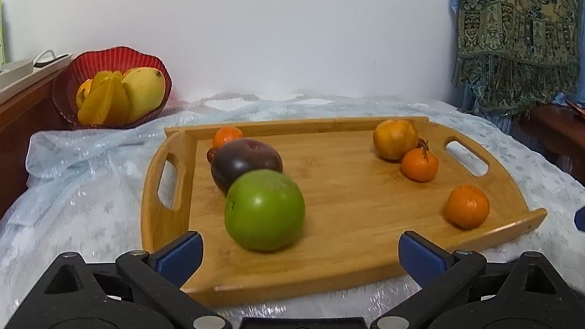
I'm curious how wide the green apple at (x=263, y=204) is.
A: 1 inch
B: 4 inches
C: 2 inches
C
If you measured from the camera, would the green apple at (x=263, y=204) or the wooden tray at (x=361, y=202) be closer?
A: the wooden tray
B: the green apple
B
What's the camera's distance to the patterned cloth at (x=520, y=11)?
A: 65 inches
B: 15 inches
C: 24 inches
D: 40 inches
C
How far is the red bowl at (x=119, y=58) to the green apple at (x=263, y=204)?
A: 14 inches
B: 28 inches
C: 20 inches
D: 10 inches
C
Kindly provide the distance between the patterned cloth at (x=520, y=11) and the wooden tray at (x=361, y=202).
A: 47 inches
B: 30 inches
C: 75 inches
B
